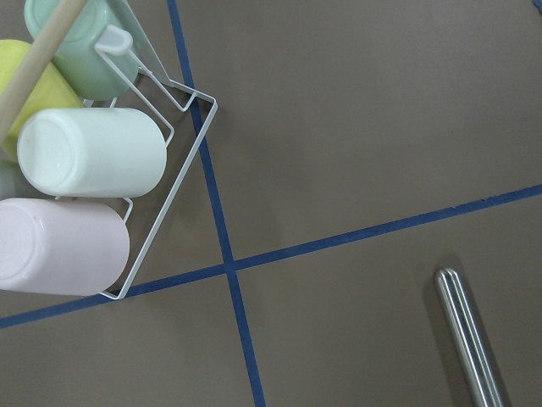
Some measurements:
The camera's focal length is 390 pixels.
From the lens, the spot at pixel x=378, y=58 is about 42.9 cm away.
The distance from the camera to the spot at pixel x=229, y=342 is 38.0 cm.
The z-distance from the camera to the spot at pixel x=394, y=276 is 38.6 cm.
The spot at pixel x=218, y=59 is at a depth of 43.5 cm.
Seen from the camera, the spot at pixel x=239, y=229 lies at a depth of 40.0 cm.
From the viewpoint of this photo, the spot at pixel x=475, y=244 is 38.9 cm away.
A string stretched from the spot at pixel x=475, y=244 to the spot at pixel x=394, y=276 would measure 8.7 cm.
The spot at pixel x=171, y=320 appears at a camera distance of 38.5 cm.
